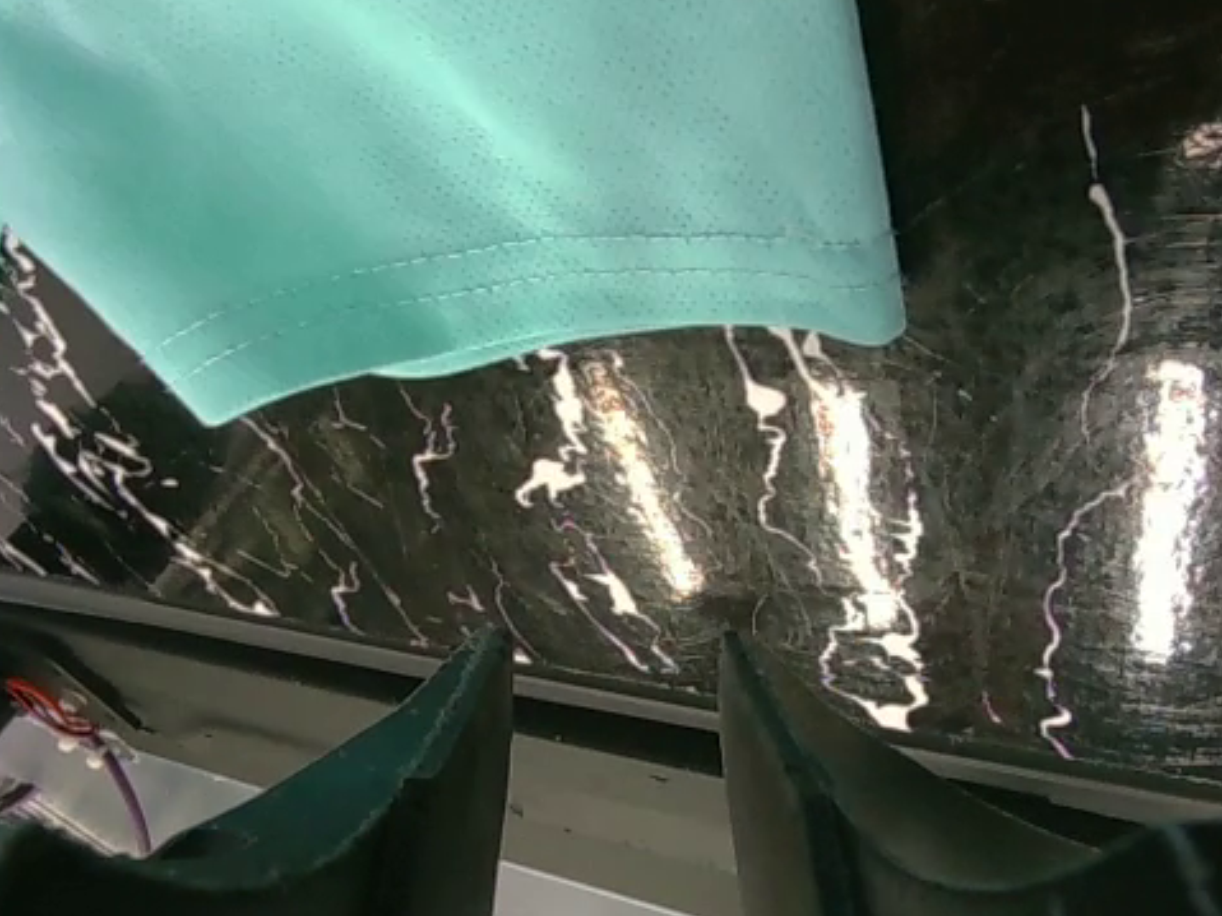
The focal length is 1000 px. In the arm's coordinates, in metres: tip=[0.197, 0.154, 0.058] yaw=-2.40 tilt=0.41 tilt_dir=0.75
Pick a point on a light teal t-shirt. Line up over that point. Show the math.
Light teal t-shirt: pixel (317, 141)
Where the gripper would land: (728, 431)
Gap right in the image ≈ -0.067 m
Gap up in the image ≈ 0.047 m
Image right, in the arm's axes = (cos(yaw), sin(yaw)) = (cos(-2.40), sin(-2.40)) = (-0.737, -0.675)
Image up, in the arm's axes = (-sin(yaw), cos(yaw)) = (0.675, -0.737)
Move = gap right × image right + gap up × image up = -0.067 × (-0.737, -0.675) + 0.047 × (0.675, -0.737) = (0.081, 0.011) m
Goal = tip + move = (0.197, 0.154) + (0.081, 0.011) = (0.278, 0.165) m
Distance to move = √(0.081² + 0.011²) = 0.082 m
Lined up to begin with (within 0.02 m)? 0.082 ≥ 0.02, so no
